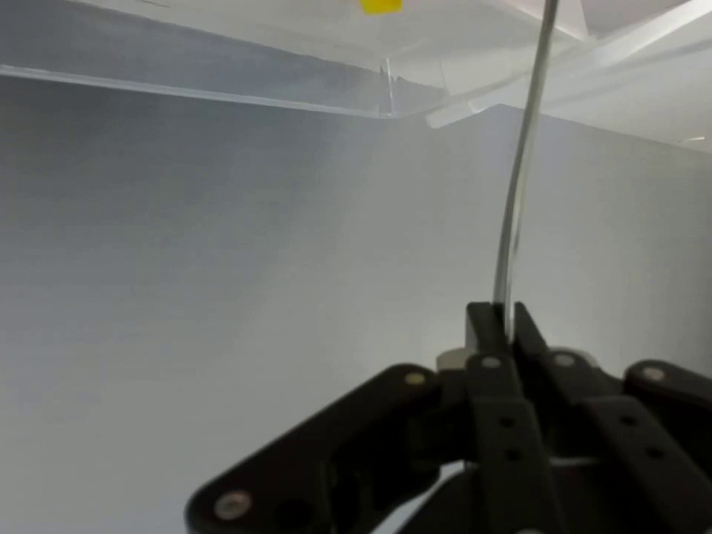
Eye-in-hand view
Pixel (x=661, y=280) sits 151.7cm from the camera.
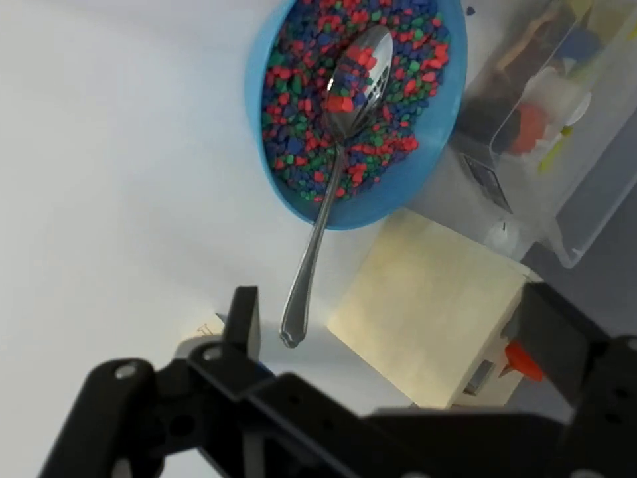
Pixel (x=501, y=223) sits 61.4cm from the camera.
